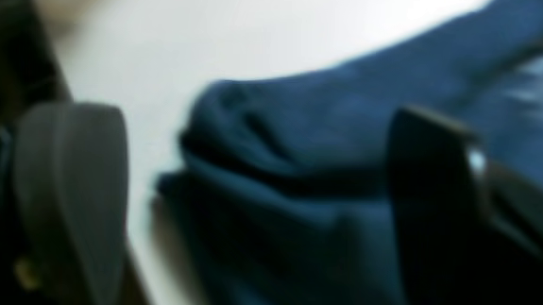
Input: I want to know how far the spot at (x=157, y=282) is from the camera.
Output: 0.180 metres, roughly.
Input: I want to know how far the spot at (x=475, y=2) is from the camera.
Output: 0.208 metres, roughly.
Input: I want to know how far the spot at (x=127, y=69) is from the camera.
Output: 0.205 metres, roughly.
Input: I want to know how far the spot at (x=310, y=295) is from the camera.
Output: 0.161 metres, roughly.
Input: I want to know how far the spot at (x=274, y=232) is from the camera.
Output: 0.160 metres, roughly.
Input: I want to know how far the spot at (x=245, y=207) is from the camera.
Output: 0.160 metres, roughly.
